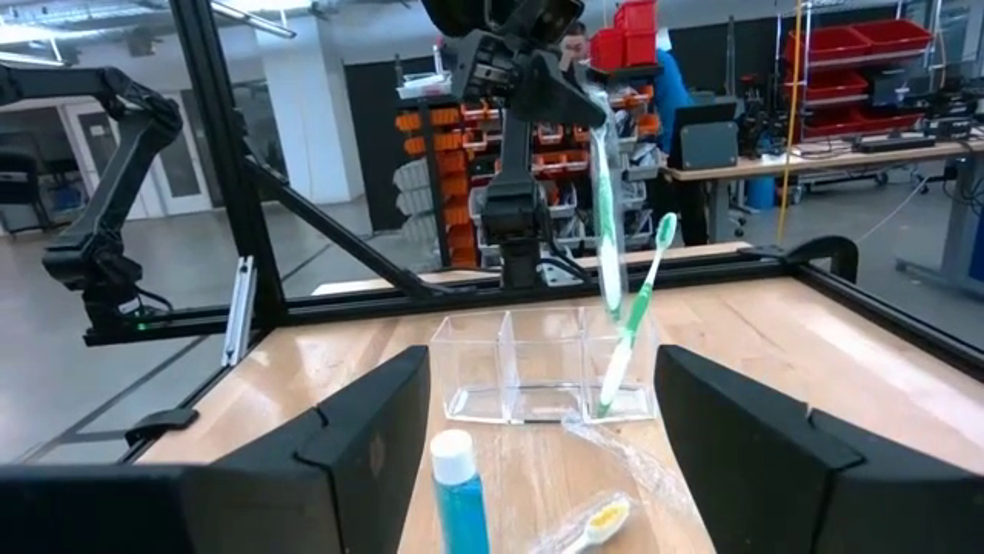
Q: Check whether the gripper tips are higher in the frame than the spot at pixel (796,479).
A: Yes.
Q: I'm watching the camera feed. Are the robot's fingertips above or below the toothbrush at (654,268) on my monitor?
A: The robot's fingertips appear below the toothbrush at (654,268) in the shot.
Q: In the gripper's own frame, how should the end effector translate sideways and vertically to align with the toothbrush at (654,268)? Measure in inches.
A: Shift 4.9 inches to the right and 3.3 inches down.
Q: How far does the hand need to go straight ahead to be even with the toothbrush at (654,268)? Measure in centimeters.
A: 30.5 centimeters ahead.
